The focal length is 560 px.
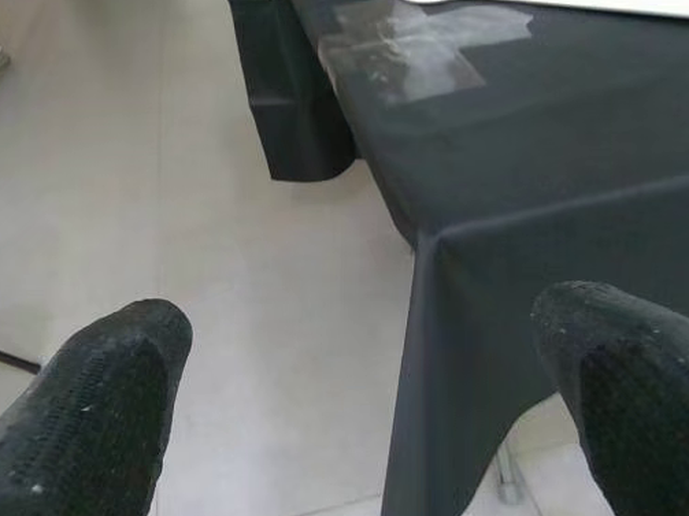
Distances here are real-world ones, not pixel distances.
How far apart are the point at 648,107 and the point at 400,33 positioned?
0.527 feet

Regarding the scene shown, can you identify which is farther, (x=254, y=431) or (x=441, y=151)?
(x=254, y=431)

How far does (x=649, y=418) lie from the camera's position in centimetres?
7.0

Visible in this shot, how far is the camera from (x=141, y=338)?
0.080 metres

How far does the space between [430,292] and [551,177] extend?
0.248ft

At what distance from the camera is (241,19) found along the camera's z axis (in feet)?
3.048

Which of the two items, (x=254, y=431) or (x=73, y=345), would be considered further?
(x=254, y=431)

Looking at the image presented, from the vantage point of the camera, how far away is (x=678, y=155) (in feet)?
0.801

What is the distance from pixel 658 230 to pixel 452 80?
0.441 ft

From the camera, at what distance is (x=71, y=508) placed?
6.0cm

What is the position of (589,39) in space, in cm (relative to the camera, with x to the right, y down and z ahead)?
(14.1, -12.6, 32.0)

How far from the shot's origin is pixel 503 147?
263 mm

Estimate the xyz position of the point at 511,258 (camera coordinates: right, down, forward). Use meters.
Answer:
(0.069, 0.000, 0.234)

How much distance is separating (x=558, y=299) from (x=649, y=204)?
168mm

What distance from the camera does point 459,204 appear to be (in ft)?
0.781

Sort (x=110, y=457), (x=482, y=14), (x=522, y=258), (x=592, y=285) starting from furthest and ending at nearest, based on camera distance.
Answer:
(x=482, y=14)
(x=522, y=258)
(x=592, y=285)
(x=110, y=457)

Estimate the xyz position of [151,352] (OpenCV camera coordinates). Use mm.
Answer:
(-28, 14, 80)

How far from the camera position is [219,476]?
868 millimetres

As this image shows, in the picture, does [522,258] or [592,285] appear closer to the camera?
[592,285]

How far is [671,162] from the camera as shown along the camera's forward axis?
0.242 metres

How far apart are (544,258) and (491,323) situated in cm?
3.6

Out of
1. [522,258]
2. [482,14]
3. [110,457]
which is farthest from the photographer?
[482,14]

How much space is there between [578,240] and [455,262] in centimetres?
5.5
